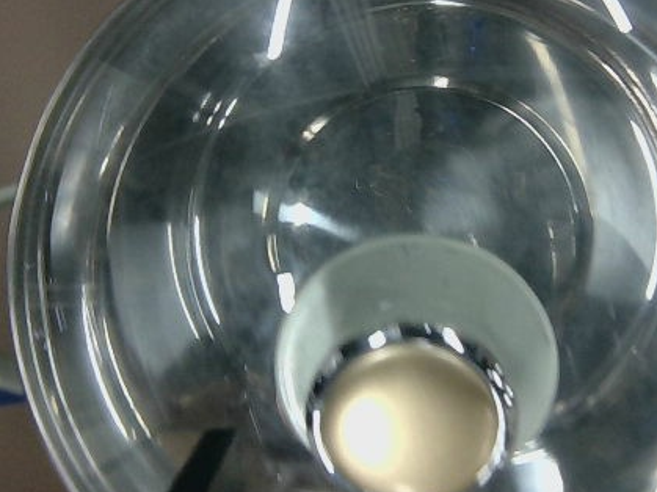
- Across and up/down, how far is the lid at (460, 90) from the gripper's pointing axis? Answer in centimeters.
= right 1.0 and up 7.9
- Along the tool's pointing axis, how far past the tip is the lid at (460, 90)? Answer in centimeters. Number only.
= 13.0
